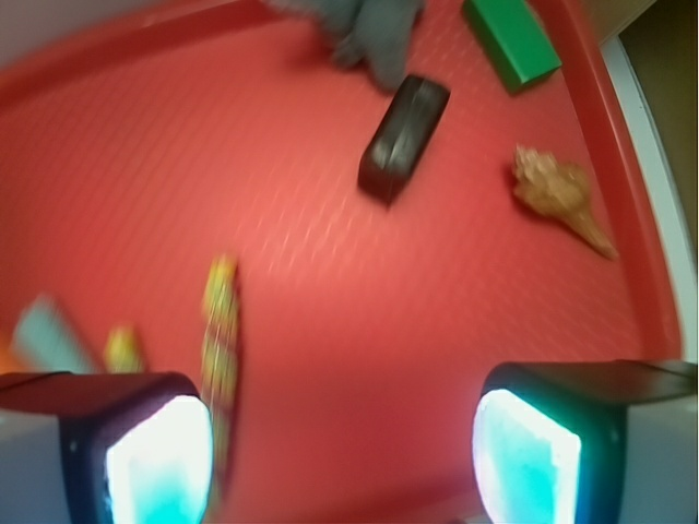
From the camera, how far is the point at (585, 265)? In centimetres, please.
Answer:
19.2 centimetres.
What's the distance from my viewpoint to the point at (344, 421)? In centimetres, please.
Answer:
18.5 centimetres.
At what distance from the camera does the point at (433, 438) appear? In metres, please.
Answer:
0.185 metres.
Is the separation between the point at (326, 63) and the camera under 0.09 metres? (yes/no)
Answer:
No.
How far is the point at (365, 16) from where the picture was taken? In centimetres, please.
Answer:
16.7 centimetres.
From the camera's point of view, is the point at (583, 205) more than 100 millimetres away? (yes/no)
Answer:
Yes.
